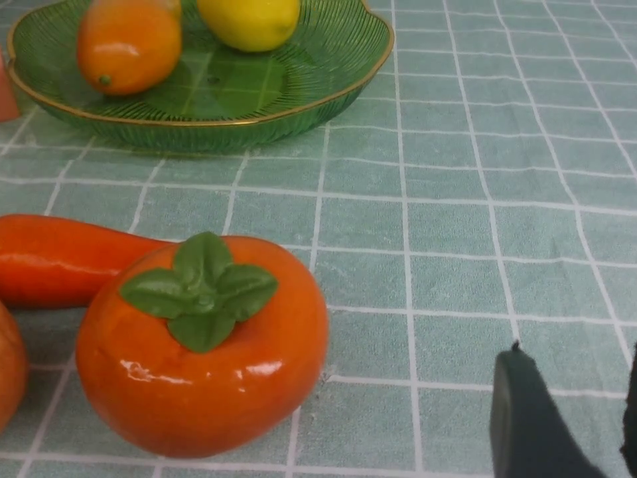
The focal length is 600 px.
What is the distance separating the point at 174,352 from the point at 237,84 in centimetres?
28.1

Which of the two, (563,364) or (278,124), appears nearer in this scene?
(563,364)

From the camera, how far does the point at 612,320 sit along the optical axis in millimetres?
278

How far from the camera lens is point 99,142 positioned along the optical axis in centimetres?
37.8

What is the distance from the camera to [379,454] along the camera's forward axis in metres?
0.23

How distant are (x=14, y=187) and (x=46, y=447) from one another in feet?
0.56

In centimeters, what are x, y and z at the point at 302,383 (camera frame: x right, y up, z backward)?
(-0.6, -5.0, -20.8)

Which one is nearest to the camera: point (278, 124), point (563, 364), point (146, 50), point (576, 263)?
point (563, 364)

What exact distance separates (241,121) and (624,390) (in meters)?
0.23

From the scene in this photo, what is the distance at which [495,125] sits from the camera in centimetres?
40.4

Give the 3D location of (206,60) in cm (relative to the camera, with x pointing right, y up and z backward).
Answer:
(-8.4, 13.4, -46.1)

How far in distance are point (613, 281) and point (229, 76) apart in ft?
0.96

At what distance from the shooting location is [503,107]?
421 mm

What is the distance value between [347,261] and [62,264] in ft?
0.43

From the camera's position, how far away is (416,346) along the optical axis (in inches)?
10.51

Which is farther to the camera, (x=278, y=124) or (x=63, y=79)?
(x=63, y=79)

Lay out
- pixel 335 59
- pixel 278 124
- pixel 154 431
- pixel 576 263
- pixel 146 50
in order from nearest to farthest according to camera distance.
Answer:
pixel 154 431 → pixel 576 263 → pixel 278 124 → pixel 146 50 → pixel 335 59

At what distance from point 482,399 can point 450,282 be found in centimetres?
6.7

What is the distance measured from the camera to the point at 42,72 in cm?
40.8

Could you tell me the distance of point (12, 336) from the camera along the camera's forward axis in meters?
0.23

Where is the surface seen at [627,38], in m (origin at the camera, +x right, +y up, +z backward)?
(0.262, 0.170, -0.505)

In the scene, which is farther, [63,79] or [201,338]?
[63,79]

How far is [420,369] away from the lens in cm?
25.8
